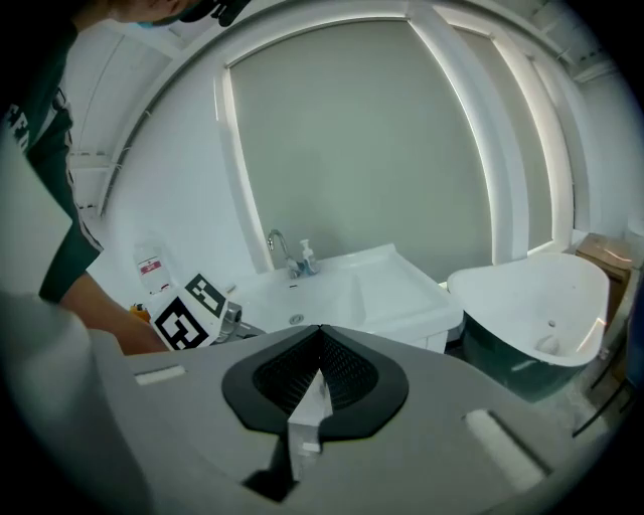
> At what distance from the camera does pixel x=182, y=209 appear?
It's roughly 0.844 meters from the lens.
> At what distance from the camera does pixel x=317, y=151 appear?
It's roughly 0.775 meters from the lens.
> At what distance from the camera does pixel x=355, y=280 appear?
It's roughly 0.610 meters from the lens.
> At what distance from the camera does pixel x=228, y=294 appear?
It's roughly 0.801 meters from the lens.
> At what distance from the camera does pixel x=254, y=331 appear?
It's roughly 0.203 meters from the lens.
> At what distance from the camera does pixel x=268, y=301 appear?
It's roughly 0.724 meters from the lens.
